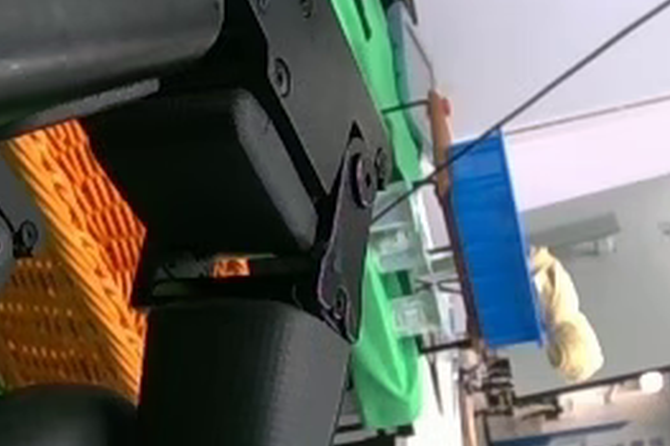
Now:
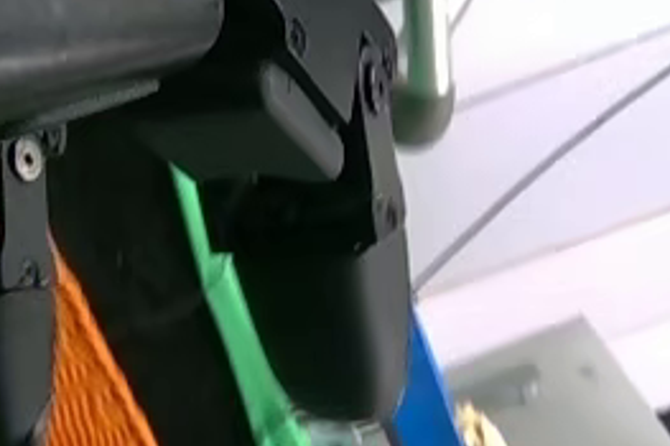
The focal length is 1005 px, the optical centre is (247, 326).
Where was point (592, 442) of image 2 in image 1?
[662, 301]
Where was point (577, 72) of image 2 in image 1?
out of view
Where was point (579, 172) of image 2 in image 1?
out of view
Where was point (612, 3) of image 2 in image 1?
out of view
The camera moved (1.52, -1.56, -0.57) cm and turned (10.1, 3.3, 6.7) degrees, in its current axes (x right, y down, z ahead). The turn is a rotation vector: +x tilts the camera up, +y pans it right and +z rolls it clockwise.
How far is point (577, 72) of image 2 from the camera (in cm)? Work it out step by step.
Match in image 1: out of view, so can't triangulate
Depth by eye ≈ 207.6 cm
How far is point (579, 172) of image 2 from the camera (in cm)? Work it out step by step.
Match in image 1: out of view, so can't triangulate
Depth by eye ≈ 204.3 cm
